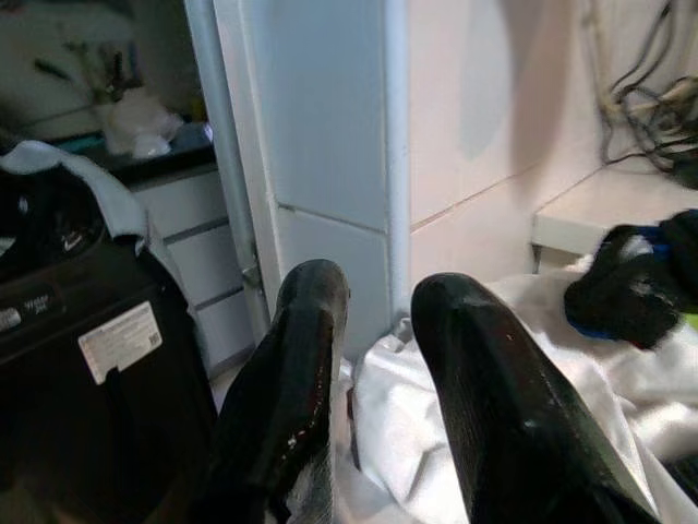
Question: What's farther from the viewpoint: the spot at pixel (x=464, y=137) or the spot at pixel (x=43, y=229)? Return JSON.
Answer: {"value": "spot at pixel (x=43, y=229)"}

Question: Estimate depth: the spot at pixel (x=477, y=179). Report lengths in centimetres. No need to be exact. Return JSON.
Answer: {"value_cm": 34}

Question: What depth does the camera see the spot at pixel (x=617, y=118) at (centimetres)? No need to be exact. Return JSON.
Answer: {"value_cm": 52}

Question: Depth estimate for the spot at pixel (x=361, y=429), please. Report lengths in centimetres. No need to be exact. Return JSON.
Answer: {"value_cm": 20}

